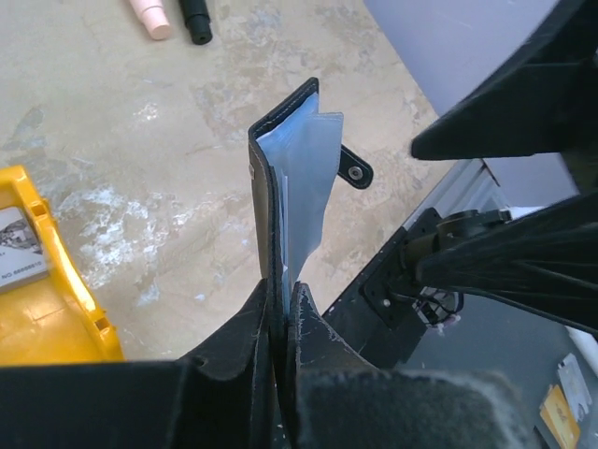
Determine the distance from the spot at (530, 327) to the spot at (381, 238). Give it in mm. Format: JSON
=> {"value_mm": 337}
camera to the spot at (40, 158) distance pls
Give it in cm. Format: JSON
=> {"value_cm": 31.9}
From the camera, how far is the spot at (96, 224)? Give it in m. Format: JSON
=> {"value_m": 0.329}
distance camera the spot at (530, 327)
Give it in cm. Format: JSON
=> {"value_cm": 61.4}
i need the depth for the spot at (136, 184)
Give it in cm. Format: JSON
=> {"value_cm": 35.5}
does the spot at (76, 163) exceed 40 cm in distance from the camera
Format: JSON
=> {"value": false}
